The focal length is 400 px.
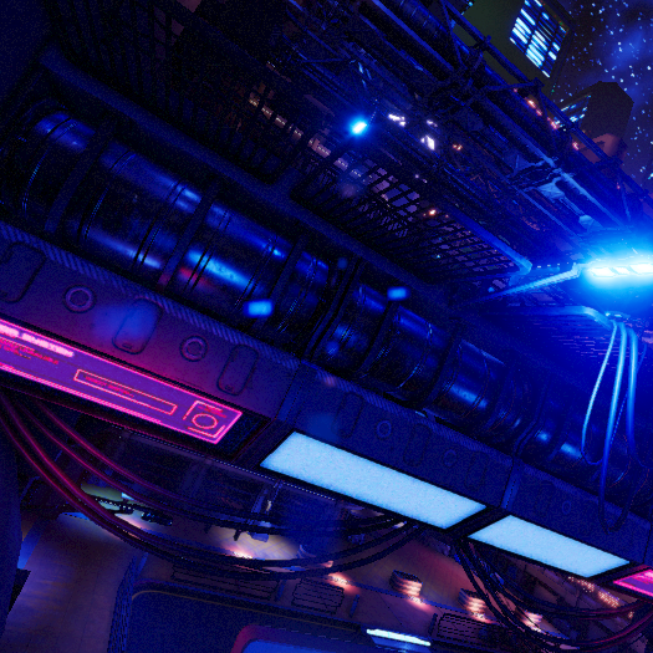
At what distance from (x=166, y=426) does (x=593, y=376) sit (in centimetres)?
875

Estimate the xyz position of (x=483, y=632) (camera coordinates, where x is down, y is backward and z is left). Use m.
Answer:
(18.99, -25.94, -9.83)

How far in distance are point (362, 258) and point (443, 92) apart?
10.9 meters

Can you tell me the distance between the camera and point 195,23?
3384 mm

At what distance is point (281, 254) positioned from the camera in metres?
6.41

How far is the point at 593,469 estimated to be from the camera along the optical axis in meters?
9.18

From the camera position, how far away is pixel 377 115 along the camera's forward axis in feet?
67.4

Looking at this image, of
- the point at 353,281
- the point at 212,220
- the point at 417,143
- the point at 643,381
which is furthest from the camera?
the point at 417,143

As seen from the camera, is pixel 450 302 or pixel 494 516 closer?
pixel 450 302

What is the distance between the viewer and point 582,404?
33.6ft

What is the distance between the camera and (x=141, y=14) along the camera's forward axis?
675cm

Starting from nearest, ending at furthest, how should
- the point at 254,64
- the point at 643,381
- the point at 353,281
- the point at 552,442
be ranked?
the point at 254,64 < the point at 353,281 < the point at 643,381 < the point at 552,442

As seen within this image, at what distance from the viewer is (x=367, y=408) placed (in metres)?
6.83

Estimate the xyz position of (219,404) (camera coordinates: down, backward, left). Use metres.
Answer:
(1.16, -6.15, 1.60)

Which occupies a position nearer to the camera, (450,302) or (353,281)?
(353,281)

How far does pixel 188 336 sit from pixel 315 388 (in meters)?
2.11

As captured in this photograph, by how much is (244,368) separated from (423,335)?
3404mm

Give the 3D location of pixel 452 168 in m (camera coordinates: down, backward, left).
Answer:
(-9.27, -22.46, -7.36)

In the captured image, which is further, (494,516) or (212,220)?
(494,516)

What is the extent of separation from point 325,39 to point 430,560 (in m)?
44.0

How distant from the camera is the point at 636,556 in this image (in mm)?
9634

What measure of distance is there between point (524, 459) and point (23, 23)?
11.2 m

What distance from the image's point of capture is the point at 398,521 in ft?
29.0
